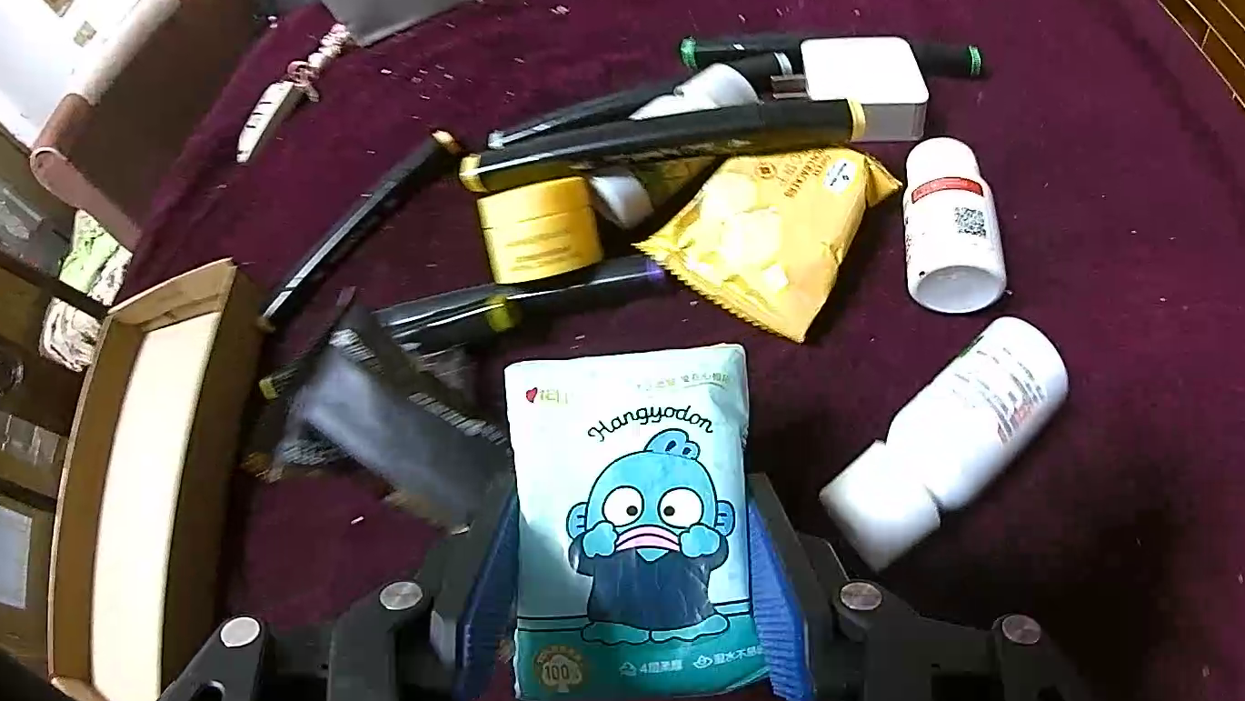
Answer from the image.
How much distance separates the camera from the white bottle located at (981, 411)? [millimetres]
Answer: It's 130 mm away.
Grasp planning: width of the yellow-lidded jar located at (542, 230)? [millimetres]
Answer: Best guess: 42 mm.
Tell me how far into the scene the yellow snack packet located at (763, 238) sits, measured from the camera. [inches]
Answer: I'd estimate 7.1 in.
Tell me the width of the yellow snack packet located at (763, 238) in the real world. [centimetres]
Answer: Just about 5.4 cm.
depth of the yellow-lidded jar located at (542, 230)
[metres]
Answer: Around 0.198 m.
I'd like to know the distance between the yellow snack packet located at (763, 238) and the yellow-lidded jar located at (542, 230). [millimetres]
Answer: Approximately 78 mm.
